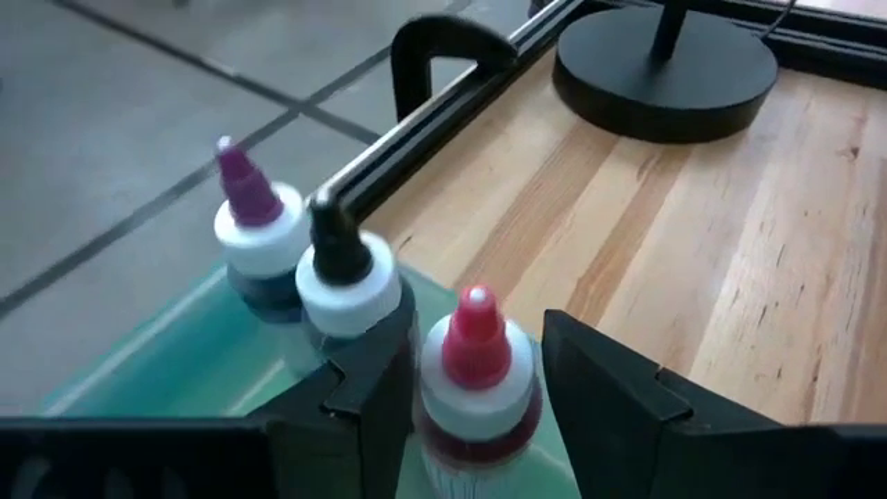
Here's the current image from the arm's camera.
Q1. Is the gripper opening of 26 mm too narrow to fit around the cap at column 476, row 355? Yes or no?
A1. no

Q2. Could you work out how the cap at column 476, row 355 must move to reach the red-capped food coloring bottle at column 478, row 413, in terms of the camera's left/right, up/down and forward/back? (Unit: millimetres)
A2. right by 1, down by 14, forward by 5

